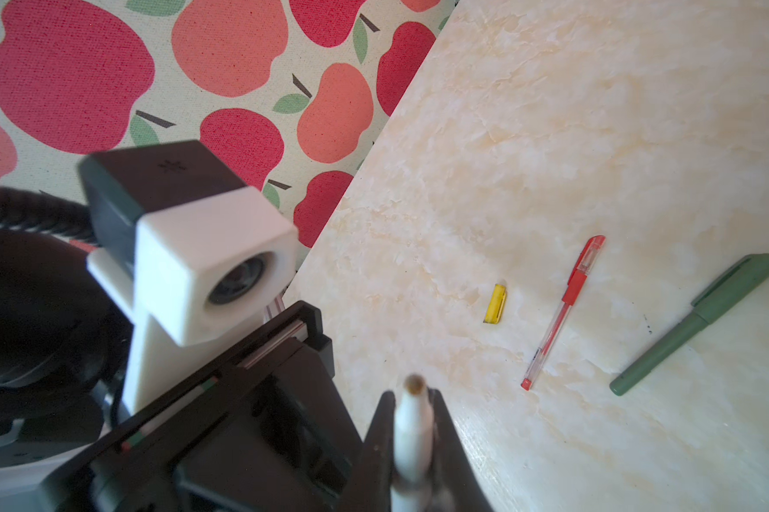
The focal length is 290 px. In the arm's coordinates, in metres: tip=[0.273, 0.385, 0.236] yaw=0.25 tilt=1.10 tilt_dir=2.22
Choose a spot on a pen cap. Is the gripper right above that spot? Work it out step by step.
Pen cap: at (718, 291)
Spot straight below the gripper: (569, 412)
Error right in the image ~ 0.119 m
Error up in the image ~ 0.073 m
Image right, in the arm's axes = (cos(yaw), sin(yaw)) = (cos(0.25), sin(0.25)) = (0.969, 0.247)
Image up, in the arm's axes = (-sin(yaw), cos(yaw)) = (-0.247, 0.969)
Move = error right * image right + error up * image up = 0.119 * (0.969, 0.247) + 0.073 * (-0.247, 0.969) = (0.097, 0.100) m
Goal = tip + move = (0.273, 0.385) + (0.097, 0.100) = (0.370, 0.485) m
Distance to move = sqrt(0.097**2 + 0.100**2) = 0.139 m
Lined up (within 0.02 m)? 0.139 >= 0.02, so no
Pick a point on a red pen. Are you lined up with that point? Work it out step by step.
Red pen: at (594, 244)
Spot straight below the gripper: (569, 412)
Error right in the image ~ 0.055 m
Error up in the image ~ 0.131 m
Image right, in the arm's axes = (cos(yaw), sin(yaw)) = (cos(0.25), sin(0.25)) = (0.969, 0.247)
Image up, in the arm's axes = (-sin(yaw), cos(yaw)) = (-0.247, 0.969)
Move = error right * image right + error up * image up = 0.055 * (0.969, 0.247) + 0.131 * (-0.247, 0.969) = (0.021, 0.141) m
Goal = tip + move = (0.273, 0.385) + (0.021, 0.141) = (0.294, 0.526) m
Distance to move = sqrt(0.021**2 + 0.141**2) = 0.143 m
Lined up (within 0.02 m)? 0.143 >= 0.02, so no
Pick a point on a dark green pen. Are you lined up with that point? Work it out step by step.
Dark green pen: at (744, 286)
Spot straight below the gripper: (569, 412)
Error right in the image ~ 0.133 m
Error up in the image ~ 0.073 m
Image right, in the arm's axes = (cos(yaw), sin(yaw)) = (cos(0.25), sin(0.25)) = (0.969, 0.247)
Image up, in the arm's axes = (-sin(yaw), cos(yaw)) = (-0.247, 0.969)
Move = error right * image right + error up * image up = 0.133 * (0.969, 0.247) + 0.073 * (-0.247, 0.969) = (0.111, 0.104) m
Goal = tip + move = (0.273, 0.385) + (0.111, 0.104) = (0.384, 0.489) m
Distance to move = sqrt(0.111**2 + 0.104**2) = 0.152 m
Lined up (within 0.02 m)? 0.152 >= 0.02, so no
